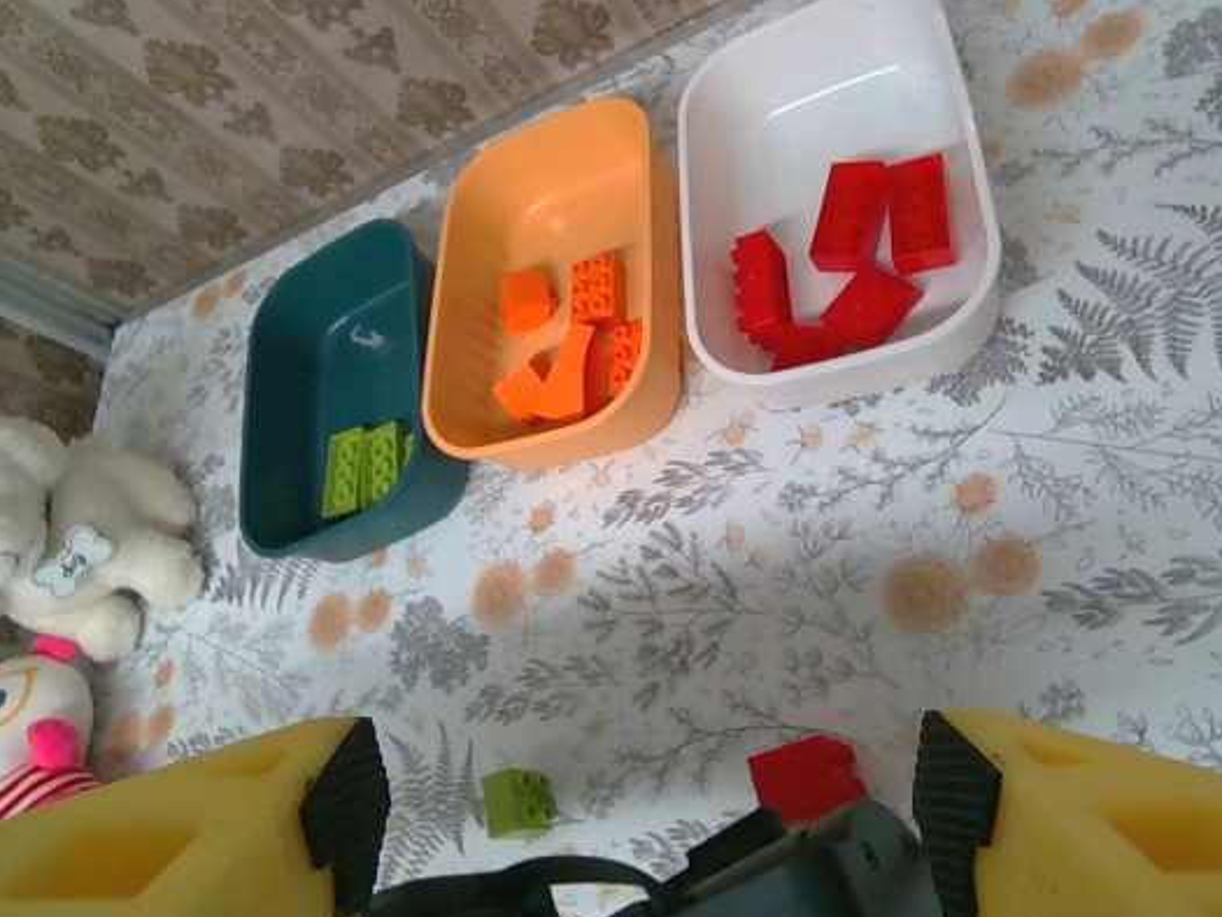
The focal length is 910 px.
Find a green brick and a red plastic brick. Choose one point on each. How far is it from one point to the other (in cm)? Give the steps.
Green brick: pixel (517, 794), depth ≈ 47.7 cm
Red plastic brick: pixel (853, 212), depth ≈ 51.6 cm
Difference across the image ≈ 36.5 cm
Depth difference = 51.6 - 47.7 = 3.9 cm
Straight-line distance = sqrt(difference across the image^2 + depth difference^2) = sqrt(36.5^2 + 3.9^2) = 36.7 cm
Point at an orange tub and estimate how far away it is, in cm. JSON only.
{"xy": [573, 187], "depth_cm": 66.2}
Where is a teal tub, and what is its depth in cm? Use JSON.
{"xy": [340, 322], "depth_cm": 74.1}
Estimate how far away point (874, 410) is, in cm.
49.3
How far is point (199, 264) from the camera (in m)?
0.94
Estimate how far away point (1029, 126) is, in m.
0.51
